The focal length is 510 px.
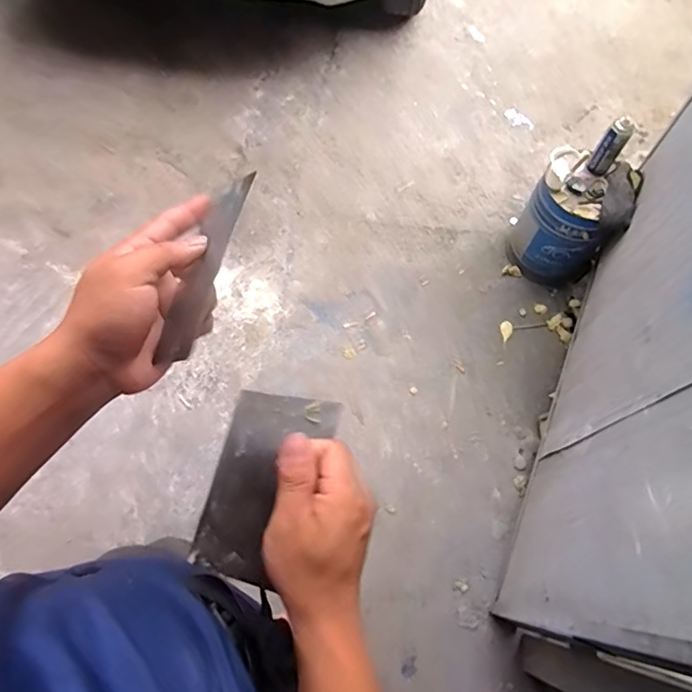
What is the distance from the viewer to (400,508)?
54.86 inches

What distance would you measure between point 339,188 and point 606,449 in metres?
1.38

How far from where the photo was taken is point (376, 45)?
2336 millimetres

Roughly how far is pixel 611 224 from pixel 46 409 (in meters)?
1.60

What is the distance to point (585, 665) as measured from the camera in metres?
0.92

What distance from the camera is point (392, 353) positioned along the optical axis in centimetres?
169.1

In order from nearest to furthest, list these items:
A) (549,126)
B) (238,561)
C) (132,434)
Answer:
(238,561)
(132,434)
(549,126)

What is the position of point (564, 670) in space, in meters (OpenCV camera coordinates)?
(0.415, 0.617, 0.968)

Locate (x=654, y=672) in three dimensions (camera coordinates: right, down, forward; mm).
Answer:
(444, 470, 733)

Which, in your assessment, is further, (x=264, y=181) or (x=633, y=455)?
(x=264, y=181)

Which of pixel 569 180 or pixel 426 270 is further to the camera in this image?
pixel 426 270

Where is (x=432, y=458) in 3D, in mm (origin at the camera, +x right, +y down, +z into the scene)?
(251, 327, 1479)

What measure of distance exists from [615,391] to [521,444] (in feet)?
1.65

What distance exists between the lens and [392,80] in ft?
7.27

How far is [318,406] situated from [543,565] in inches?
37.86

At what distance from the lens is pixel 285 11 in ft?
7.21

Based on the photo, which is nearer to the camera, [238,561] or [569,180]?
[238,561]

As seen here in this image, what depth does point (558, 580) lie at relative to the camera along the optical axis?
1.00 metres

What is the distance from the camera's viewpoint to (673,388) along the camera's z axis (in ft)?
2.80

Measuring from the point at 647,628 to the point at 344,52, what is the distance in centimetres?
239.8

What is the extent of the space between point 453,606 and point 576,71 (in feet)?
7.75

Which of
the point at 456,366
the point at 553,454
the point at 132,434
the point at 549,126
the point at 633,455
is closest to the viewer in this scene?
the point at 633,455

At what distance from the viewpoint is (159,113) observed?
7.598 feet
